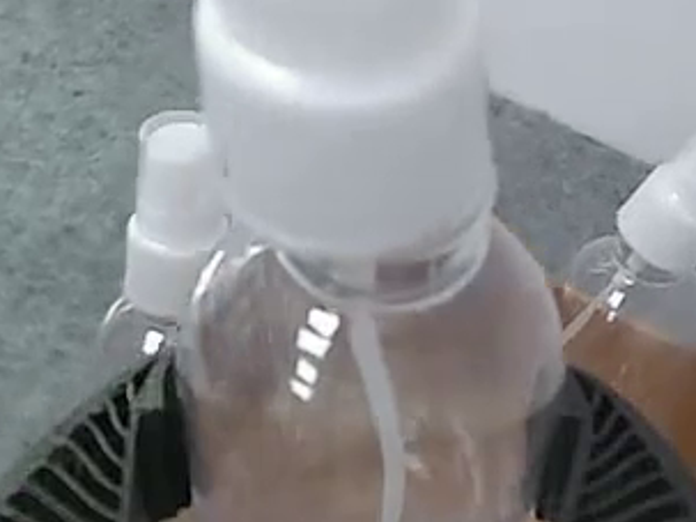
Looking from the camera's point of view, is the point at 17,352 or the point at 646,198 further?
the point at 17,352

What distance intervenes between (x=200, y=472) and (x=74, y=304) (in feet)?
0.93

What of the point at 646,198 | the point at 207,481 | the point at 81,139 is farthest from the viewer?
the point at 81,139

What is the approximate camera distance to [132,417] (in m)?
0.11

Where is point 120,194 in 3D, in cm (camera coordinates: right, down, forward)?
(-9.6, -2.8, 43.7)

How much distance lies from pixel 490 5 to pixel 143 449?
420 mm

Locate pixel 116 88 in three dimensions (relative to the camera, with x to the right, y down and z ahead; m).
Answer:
(-0.111, -0.082, 0.492)

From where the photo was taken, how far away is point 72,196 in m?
0.43

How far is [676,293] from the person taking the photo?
0.28 meters

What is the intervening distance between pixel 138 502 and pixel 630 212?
0.19 metres

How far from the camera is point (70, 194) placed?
0.43 m

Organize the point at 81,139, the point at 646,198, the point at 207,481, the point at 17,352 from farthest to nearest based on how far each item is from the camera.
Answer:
the point at 81,139 > the point at 17,352 > the point at 646,198 > the point at 207,481

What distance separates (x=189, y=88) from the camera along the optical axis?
0.50 meters

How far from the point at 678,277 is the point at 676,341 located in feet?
0.09

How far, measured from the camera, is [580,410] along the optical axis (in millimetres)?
116

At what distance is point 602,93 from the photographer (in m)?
0.48

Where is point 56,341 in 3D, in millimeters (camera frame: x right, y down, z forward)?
(-105, 29, 377)

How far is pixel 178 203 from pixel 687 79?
305 mm

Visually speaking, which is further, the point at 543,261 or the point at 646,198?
the point at 543,261

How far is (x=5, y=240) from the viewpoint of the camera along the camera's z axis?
0.41 meters

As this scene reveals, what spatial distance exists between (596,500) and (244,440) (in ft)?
0.12

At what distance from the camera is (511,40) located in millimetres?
499

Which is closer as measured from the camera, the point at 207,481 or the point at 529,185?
the point at 207,481
